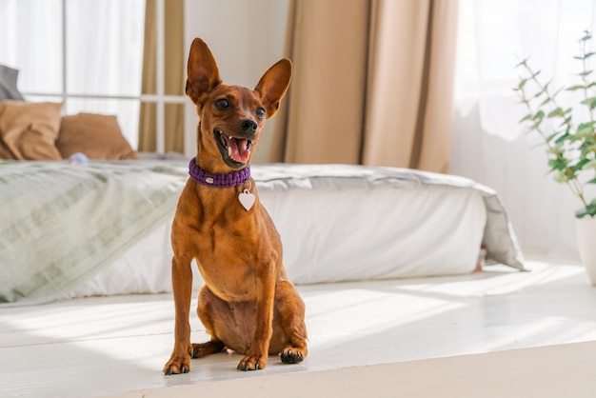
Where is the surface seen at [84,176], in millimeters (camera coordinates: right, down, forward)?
(-650, -68, 2307)

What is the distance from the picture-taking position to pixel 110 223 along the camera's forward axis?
2268mm

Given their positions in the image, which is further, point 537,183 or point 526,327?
point 537,183

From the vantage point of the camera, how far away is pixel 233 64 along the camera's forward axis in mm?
5176

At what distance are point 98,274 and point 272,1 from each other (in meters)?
3.43

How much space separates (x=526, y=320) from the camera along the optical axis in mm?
1842

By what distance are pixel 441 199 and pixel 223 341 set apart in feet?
5.11

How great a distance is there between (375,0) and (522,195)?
1.38 metres

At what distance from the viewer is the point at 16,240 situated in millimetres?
2158

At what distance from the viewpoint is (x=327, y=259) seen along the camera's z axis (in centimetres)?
260

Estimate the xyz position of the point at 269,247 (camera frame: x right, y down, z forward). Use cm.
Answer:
(-5, 8, 129)

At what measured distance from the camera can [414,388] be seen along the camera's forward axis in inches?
53.5

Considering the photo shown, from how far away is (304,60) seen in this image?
14.9 feet

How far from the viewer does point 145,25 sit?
15.7 ft

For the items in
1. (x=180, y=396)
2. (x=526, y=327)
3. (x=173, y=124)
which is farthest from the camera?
(x=173, y=124)

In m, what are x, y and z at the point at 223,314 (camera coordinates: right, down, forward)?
(-0.14, 0.21, 1.38)

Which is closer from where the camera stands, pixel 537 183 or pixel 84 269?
pixel 84 269

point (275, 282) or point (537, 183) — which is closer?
point (275, 282)

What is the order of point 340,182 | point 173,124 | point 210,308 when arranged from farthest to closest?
point 173,124, point 340,182, point 210,308

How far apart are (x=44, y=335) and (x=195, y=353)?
19.0 inches

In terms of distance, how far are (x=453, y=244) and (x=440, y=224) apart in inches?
3.6

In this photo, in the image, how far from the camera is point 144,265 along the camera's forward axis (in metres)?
2.33

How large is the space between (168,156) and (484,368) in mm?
3023
